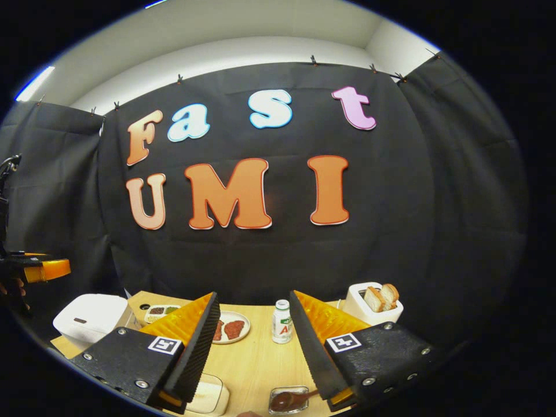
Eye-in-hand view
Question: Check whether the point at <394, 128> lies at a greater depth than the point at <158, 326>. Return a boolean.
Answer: True

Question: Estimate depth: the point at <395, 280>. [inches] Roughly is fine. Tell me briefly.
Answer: About 28 inches from the camera.

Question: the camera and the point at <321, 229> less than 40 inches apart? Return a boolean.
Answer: True

